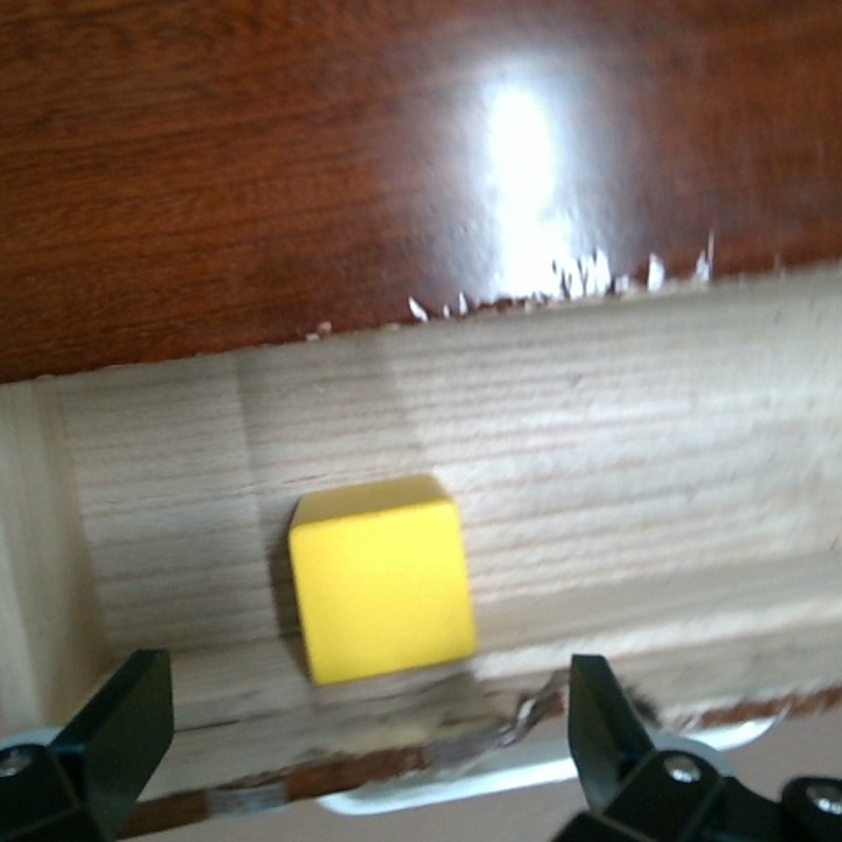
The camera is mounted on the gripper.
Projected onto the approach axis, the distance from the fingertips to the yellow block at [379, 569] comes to 3.7 centimeters.
